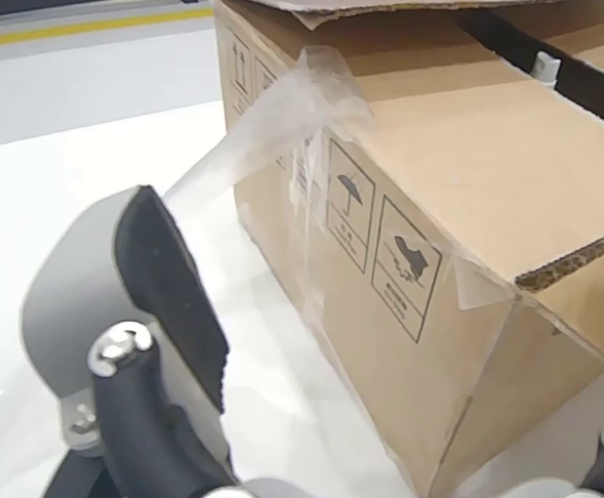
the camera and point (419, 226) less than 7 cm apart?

no

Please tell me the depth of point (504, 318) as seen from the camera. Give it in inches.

approximately 5.4 in

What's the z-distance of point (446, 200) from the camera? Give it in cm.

approximately 15.6 cm

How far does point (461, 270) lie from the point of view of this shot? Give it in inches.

approximately 5.7 in

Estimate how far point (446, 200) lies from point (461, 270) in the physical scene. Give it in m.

approximately 0.025 m

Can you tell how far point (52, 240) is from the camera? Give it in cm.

approximately 36.5 cm

